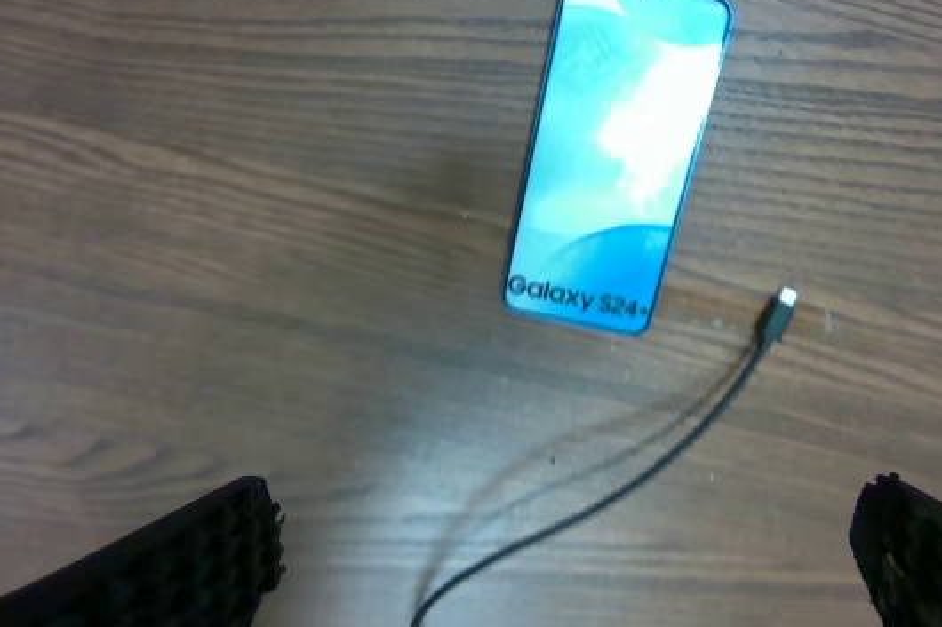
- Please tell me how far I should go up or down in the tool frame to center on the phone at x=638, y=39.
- Up by 2.6 inches.
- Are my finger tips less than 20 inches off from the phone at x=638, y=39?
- Yep.
